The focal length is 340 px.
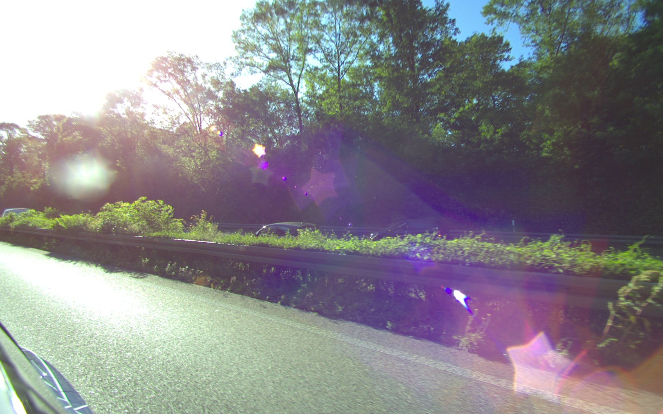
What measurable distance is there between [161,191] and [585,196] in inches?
1699

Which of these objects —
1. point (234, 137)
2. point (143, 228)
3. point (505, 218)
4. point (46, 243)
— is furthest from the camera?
point (234, 137)

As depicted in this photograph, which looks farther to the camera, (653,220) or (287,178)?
(287,178)

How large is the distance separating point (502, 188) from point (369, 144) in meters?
9.62

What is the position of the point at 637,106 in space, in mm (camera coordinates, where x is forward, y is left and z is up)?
(15191, -13744, 4250)

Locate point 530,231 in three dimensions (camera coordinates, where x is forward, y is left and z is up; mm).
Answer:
(18390, -10878, -1317)

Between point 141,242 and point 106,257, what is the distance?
2.13 meters

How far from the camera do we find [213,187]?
35761mm

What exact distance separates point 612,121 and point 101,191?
57.2 m

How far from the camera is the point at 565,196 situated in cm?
1725

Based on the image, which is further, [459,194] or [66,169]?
[66,169]

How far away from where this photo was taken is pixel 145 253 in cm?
1065

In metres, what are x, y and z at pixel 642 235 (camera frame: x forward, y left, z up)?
(14.05, -12.90, -1.17)

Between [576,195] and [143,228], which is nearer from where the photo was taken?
[143,228]

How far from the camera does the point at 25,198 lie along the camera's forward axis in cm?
7069

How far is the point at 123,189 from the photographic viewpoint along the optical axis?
46280mm

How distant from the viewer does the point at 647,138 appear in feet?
49.2

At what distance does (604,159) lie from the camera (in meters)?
16.7

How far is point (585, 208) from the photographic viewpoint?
16.8 m

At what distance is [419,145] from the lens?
911 inches

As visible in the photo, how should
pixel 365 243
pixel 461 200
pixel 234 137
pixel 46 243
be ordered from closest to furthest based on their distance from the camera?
pixel 365 243 → pixel 46 243 → pixel 461 200 → pixel 234 137

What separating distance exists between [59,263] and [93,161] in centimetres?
5451

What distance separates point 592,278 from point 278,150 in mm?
27655
